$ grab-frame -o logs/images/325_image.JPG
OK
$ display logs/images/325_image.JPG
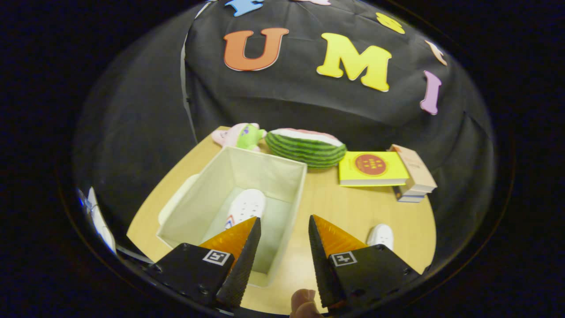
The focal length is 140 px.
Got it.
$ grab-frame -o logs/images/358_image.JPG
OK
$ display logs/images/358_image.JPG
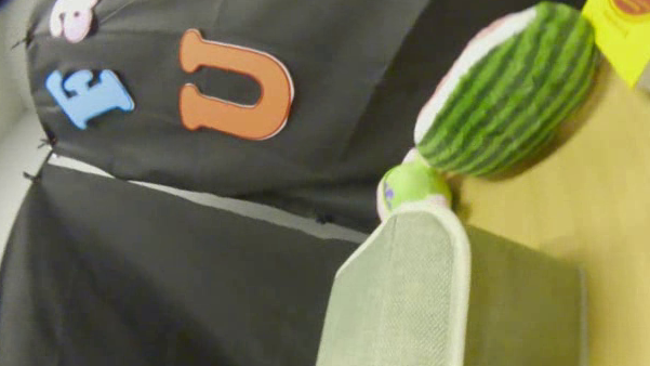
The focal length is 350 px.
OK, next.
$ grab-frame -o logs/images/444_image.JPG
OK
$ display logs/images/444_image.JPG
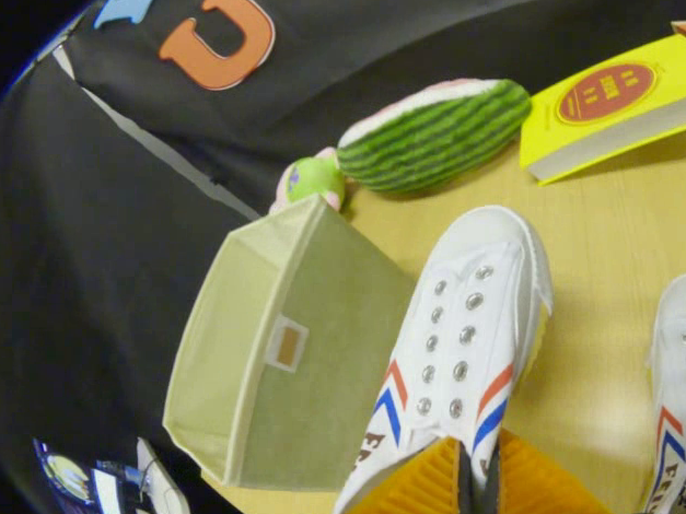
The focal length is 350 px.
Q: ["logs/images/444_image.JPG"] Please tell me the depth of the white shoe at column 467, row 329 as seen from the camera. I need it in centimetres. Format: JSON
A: {"result_cm": 14.1}
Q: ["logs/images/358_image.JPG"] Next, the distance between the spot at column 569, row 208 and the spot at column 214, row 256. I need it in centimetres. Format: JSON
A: {"result_cm": 94.4}
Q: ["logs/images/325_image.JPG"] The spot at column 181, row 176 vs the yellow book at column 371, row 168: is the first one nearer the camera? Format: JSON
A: {"result": true}
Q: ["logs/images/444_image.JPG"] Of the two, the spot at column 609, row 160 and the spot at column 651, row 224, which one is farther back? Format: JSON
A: {"result": "spot at column 609, row 160"}
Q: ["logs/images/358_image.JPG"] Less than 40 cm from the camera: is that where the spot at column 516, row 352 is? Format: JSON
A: {"result": true}
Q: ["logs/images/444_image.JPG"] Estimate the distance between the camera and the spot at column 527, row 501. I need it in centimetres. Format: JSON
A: {"result_cm": 6.7}
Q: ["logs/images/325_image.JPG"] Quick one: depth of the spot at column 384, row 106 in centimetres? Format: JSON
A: {"result_cm": 53.4}
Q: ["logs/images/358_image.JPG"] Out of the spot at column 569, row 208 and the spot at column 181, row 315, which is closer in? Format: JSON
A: {"result": "spot at column 569, row 208"}
